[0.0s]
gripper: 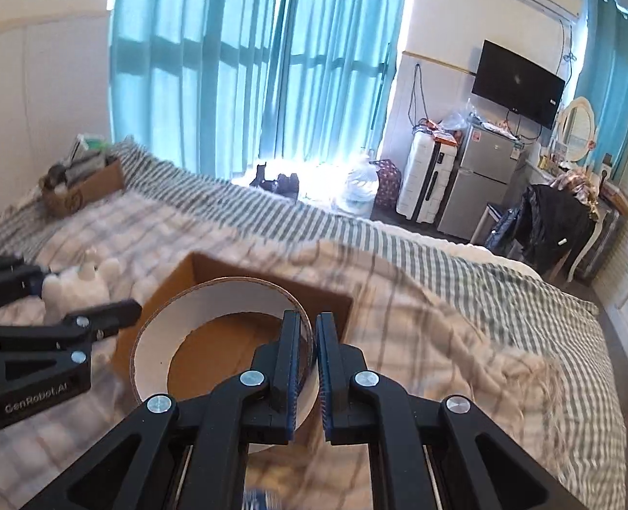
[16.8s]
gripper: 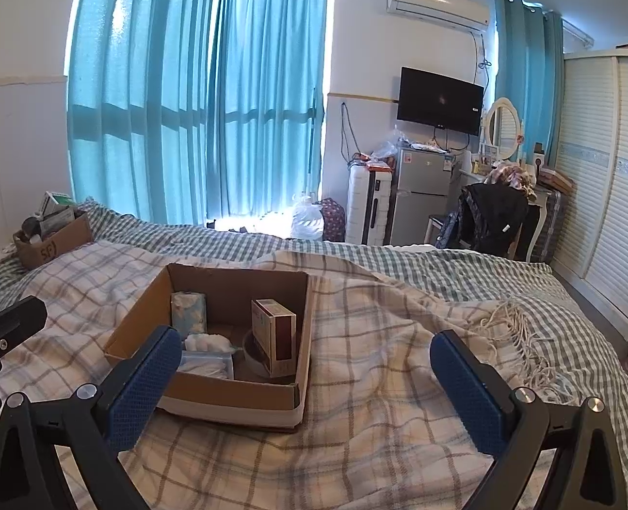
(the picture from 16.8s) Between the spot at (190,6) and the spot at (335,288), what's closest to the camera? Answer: the spot at (335,288)
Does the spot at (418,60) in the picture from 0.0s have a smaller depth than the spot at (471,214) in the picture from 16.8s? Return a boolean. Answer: false
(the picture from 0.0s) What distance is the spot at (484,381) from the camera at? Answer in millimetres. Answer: 333 mm
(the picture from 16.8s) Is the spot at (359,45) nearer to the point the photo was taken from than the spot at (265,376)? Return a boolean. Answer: false
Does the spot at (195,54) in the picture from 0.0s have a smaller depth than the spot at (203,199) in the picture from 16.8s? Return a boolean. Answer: true
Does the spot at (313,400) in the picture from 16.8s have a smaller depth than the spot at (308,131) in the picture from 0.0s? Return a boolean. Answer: true
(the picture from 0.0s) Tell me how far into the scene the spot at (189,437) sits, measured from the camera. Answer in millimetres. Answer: 62 mm
